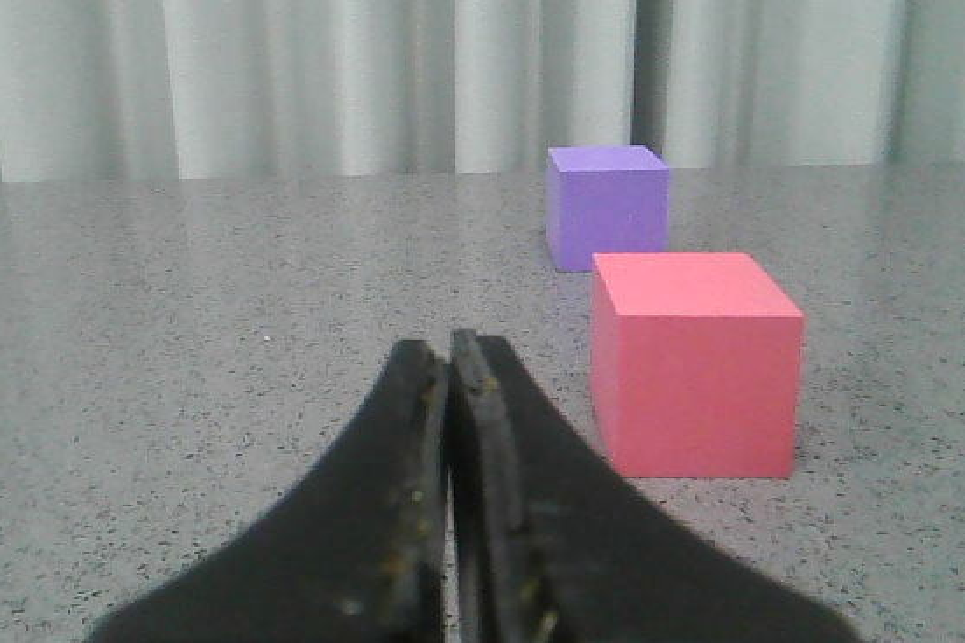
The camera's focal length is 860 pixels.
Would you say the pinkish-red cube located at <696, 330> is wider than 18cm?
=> no
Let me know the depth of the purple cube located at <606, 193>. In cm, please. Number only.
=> 47.7
